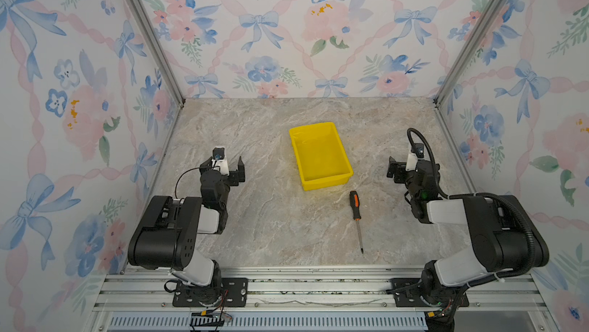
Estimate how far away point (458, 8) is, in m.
0.93
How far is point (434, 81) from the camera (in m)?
1.19
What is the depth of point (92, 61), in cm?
70.9
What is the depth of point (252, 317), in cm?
72.4
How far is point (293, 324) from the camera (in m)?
0.71
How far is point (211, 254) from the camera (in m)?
0.82
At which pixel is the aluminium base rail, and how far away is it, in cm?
(275, 299), 75.1 cm
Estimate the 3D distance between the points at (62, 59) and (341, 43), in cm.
84.9
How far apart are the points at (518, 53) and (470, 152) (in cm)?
39.0
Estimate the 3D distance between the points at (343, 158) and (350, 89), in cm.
38.9
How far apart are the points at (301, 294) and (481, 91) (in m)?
0.94
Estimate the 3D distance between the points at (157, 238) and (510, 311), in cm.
92.1
